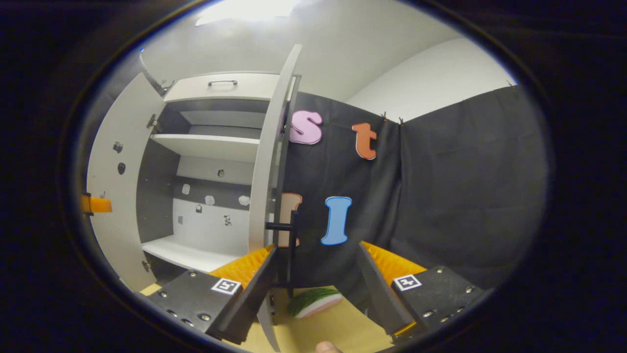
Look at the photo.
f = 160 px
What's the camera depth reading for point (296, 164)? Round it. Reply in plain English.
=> It's about 77 centimetres away.
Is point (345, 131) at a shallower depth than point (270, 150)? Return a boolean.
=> false
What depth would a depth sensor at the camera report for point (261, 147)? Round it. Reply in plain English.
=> Estimated at 14 centimetres.
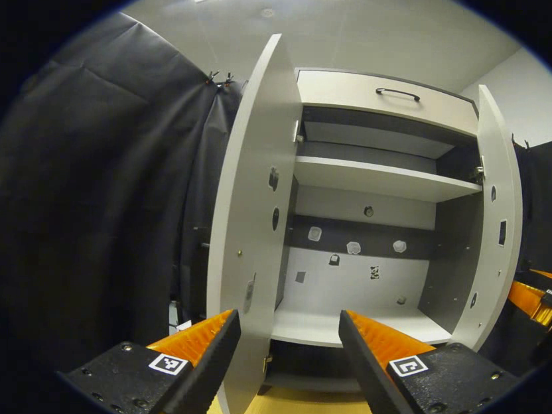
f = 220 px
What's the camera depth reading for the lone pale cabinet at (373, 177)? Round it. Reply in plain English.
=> It's about 46 centimetres away.
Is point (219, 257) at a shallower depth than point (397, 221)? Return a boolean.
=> true
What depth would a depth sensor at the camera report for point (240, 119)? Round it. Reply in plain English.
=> Estimated at 18 centimetres.
